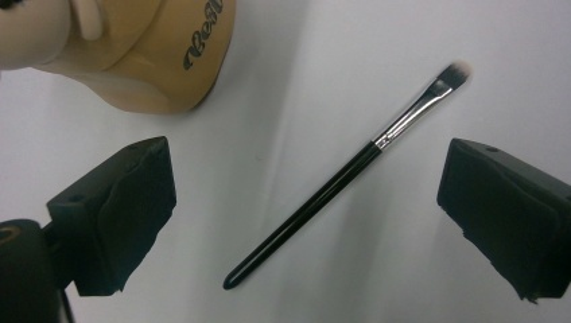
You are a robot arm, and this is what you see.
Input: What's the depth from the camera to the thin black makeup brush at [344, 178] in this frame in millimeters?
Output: 139 millimeters
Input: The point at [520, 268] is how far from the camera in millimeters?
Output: 61 millimeters
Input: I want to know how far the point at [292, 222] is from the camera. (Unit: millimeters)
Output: 145 millimeters
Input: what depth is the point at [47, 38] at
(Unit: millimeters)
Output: 63 millimeters
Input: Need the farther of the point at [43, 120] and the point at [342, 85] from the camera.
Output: the point at [43, 120]
